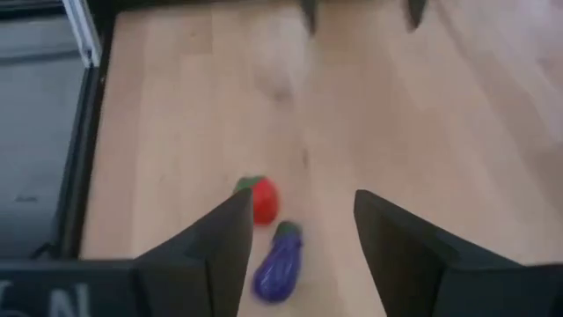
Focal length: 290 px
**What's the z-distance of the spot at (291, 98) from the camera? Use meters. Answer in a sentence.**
The camera sees the spot at (291, 98) at a depth of 0.346 m.

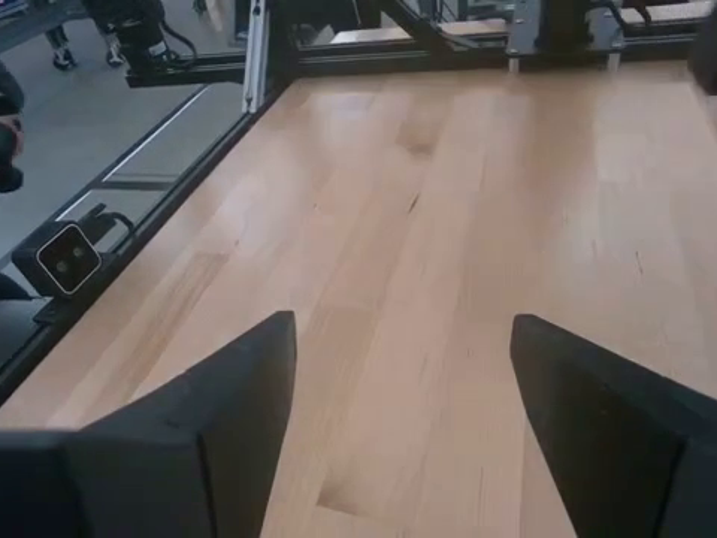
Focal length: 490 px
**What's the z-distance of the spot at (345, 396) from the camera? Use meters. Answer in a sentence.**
The camera sees the spot at (345, 396) at a depth of 0.283 m.

